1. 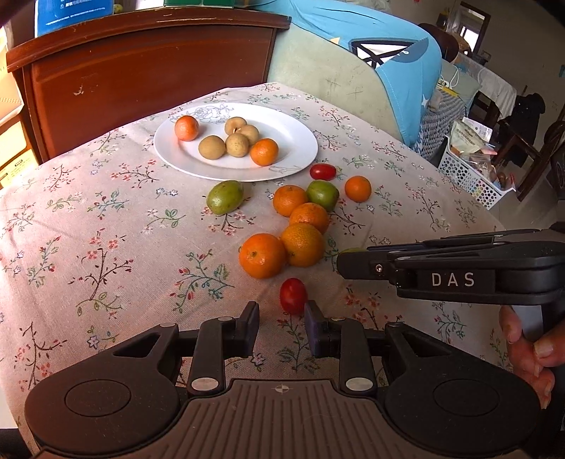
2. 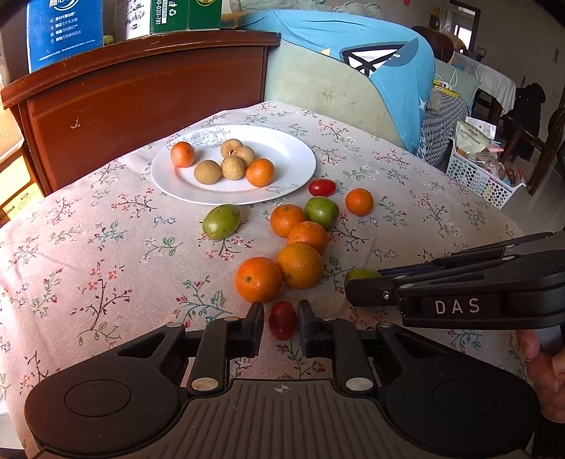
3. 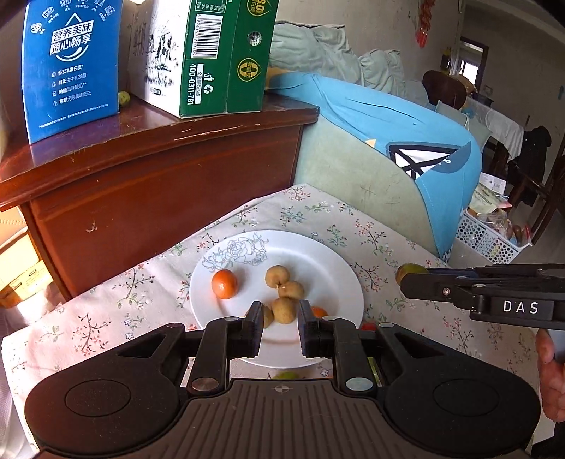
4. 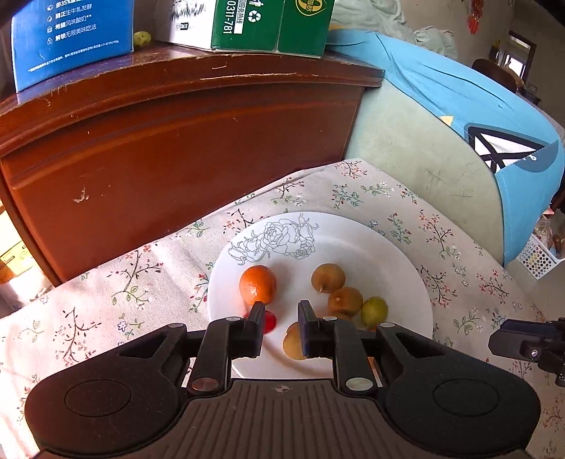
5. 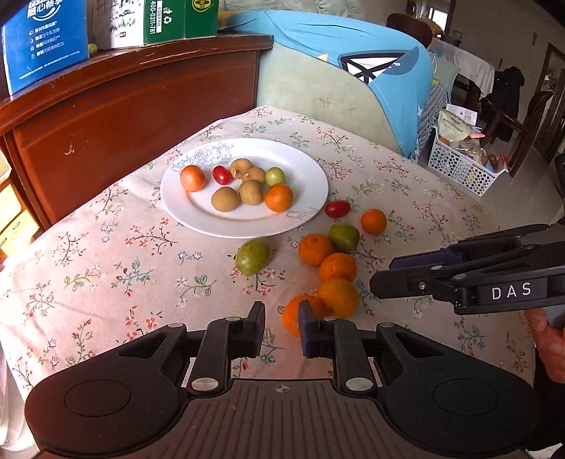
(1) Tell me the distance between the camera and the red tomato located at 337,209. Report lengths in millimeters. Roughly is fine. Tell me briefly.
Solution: Depth: 290 mm.
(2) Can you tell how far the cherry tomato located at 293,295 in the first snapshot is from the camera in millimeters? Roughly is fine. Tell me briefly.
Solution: That's 175 mm.
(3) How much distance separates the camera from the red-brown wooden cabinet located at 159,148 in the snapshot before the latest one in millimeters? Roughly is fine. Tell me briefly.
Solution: Looks like 199 mm.
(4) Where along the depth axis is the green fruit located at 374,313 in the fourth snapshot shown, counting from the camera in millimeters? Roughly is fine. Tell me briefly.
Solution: Depth: 193 mm.
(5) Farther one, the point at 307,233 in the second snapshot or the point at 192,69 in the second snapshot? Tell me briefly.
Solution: I think the point at 192,69 in the second snapshot.
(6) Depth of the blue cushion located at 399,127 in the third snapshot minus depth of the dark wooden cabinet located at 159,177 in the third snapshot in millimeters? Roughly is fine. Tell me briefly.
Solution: It's 73 mm farther away.
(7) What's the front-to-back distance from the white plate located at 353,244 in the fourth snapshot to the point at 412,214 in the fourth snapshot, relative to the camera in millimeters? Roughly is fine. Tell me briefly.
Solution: By about 55 mm.
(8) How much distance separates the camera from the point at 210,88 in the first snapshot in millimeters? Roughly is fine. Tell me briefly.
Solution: 399 mm, roughly.
